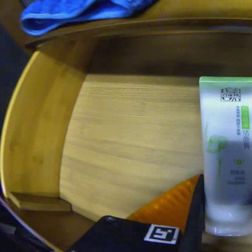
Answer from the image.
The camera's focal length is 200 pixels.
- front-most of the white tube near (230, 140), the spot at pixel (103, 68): white tube near (230, 140)
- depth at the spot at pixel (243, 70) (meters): 0.19
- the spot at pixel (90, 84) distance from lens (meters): 0.30
